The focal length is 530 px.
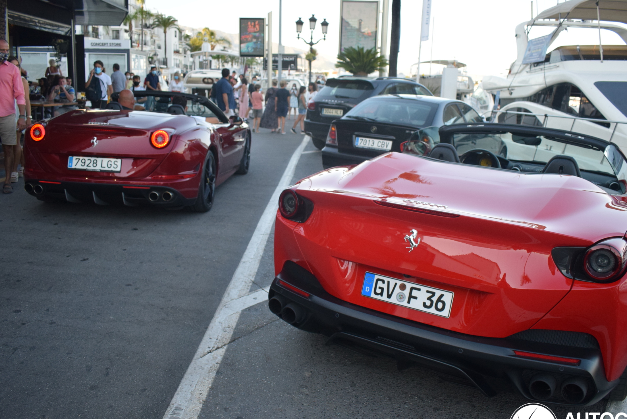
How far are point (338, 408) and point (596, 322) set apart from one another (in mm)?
1211

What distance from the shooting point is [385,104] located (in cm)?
810

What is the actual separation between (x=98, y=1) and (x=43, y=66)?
536 cm

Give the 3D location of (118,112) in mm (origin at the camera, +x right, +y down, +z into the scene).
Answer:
(-2132, -1064, 5839)

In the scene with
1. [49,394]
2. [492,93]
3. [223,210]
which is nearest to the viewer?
[49,394]

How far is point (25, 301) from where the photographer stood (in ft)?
11.5

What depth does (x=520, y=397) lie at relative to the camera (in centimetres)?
269

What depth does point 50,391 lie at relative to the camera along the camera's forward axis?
253 cm

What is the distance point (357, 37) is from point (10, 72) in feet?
96.5

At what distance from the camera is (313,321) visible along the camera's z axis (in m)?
2.61

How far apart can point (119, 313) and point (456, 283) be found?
7.37 ft

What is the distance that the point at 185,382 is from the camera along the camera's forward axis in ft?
8.74

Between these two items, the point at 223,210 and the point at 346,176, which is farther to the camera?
the point at 223,210

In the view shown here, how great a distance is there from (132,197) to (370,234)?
3.56 meters

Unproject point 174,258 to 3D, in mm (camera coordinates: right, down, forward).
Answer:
(-1195, 418, 4552)

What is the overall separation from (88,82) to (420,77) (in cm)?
2712

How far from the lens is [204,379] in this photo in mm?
2698

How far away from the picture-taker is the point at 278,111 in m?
17.0

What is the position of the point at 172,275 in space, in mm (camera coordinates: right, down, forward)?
(-1102, 516, 4161)

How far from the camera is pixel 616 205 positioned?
2.51 meters

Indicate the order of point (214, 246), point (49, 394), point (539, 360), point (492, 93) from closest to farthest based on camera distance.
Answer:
point (539, 360) < point (49, 394) < point (214, 246) < point (492, 93)

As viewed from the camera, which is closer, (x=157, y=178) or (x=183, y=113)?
(x=157, y=178)

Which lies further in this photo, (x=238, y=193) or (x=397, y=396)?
(x=238, y=193)
